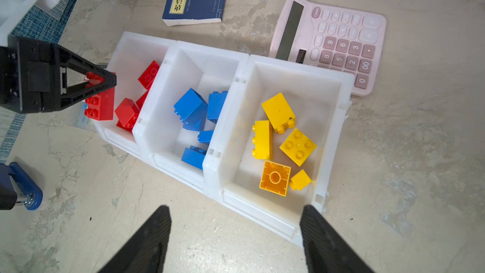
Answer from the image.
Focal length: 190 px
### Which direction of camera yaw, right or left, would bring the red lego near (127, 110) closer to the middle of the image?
left

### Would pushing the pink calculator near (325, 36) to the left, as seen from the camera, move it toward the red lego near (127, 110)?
yes

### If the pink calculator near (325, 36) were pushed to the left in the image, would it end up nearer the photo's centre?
yes

